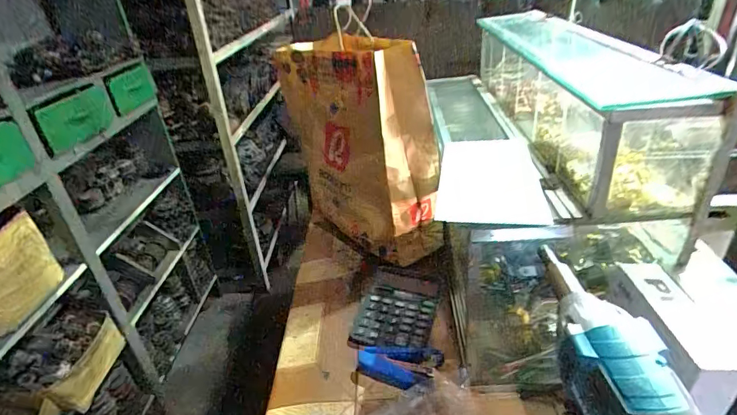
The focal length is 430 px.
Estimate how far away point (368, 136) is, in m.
0.778
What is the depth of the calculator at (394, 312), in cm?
69.5
